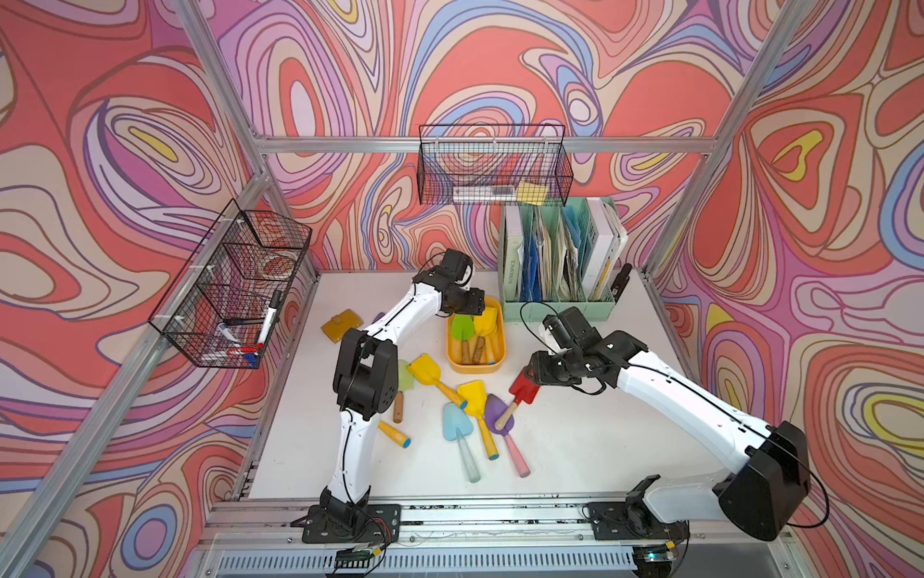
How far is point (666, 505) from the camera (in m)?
0.599
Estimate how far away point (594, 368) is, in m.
0.559
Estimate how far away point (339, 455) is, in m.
0.623
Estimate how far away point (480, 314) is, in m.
0.886
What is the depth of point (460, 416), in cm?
88.9
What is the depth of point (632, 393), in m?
0.538
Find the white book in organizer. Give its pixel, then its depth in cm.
(607, 252), 98.5 cm
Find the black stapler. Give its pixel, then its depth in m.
(622, 279), 1.171 m
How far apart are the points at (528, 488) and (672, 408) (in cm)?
43.6
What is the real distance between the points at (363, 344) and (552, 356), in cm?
37.0
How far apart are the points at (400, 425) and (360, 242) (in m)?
0.618
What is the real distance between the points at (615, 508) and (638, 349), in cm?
43.5
